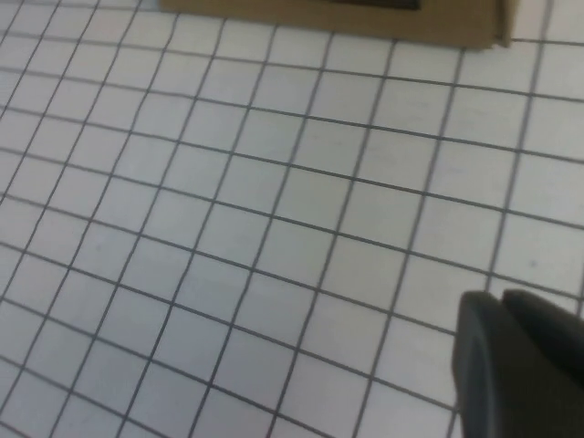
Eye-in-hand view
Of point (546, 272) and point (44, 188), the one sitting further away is point (44, 188).
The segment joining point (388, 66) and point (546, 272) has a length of 0.18 meters.
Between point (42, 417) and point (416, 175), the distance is 0.31 meters.
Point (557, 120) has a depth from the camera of 0.34 meters.
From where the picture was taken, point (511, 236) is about 0.33 meters away.
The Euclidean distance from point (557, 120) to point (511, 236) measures 0.08 meters.
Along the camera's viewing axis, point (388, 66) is 0.40 meters out.
